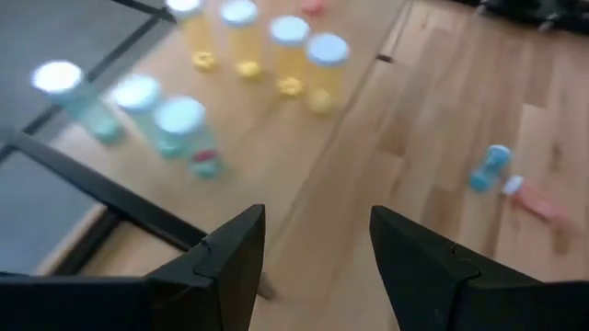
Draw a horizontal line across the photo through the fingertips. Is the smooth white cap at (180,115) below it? No.
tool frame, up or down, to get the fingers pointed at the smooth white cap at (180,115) It's up.
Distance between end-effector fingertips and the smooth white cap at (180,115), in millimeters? Roughly 111 mm.
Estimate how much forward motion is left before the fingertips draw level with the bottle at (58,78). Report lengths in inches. About 3.8 in, forward only.
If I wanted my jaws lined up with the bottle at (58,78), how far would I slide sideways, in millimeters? From here, 161 mm left.
